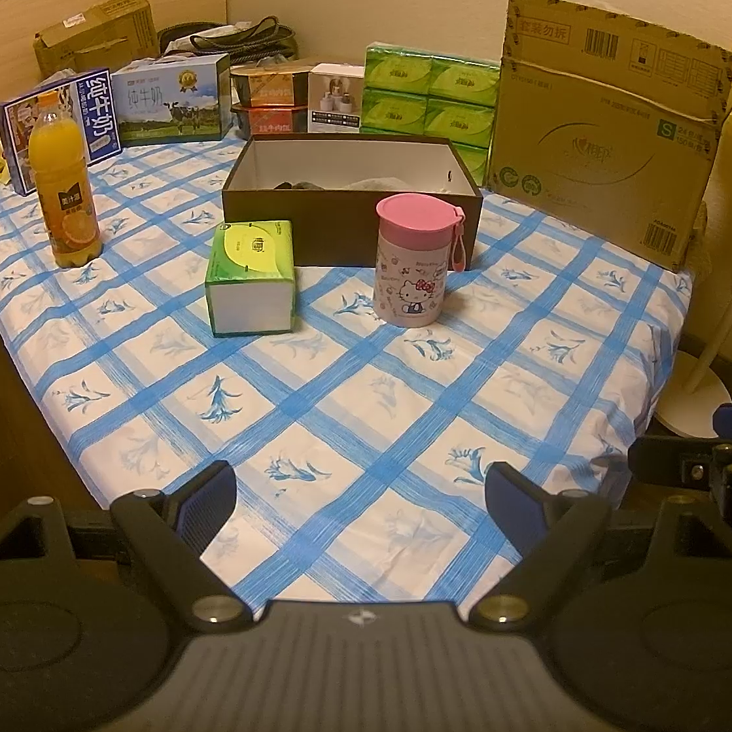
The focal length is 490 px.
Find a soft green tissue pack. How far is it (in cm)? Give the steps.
Position in the image: (252, 277)
Edge pixels: (204, 280), (296, 276)
Apparent size = sqrt((296 - 204)^2 + (280 - 276)^2) = 92 px
Actual size: about 10.0 cm
Depth = focal length * actual size / apparent size = 490 * 10.0 / 92 = 53.3 cm
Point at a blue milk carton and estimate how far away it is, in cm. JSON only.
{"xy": [99, 118], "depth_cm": 93.7}
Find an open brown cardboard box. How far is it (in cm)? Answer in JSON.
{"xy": [350, 200], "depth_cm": 59.7}
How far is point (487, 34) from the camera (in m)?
1.18
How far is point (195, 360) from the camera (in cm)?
52.6
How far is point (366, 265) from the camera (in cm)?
66.8
